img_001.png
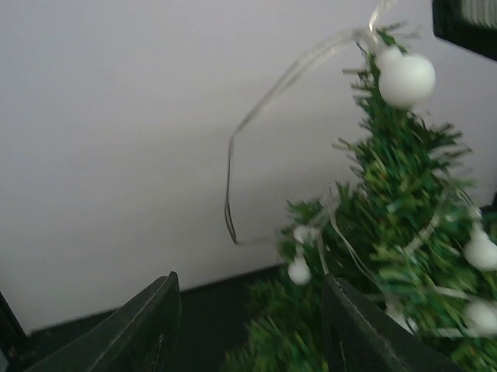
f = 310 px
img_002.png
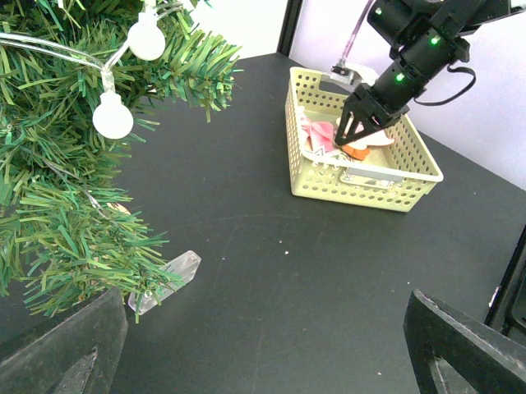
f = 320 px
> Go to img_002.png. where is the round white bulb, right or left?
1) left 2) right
1
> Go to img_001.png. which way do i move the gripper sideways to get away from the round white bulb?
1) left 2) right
1
